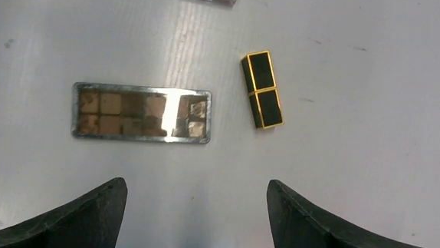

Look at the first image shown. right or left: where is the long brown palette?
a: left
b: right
a
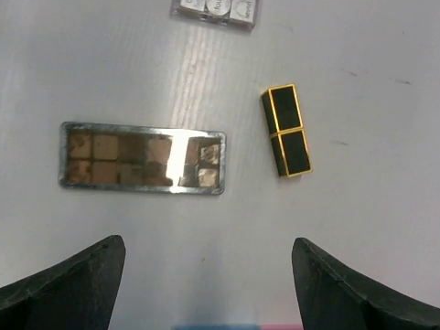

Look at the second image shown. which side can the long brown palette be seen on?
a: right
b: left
b
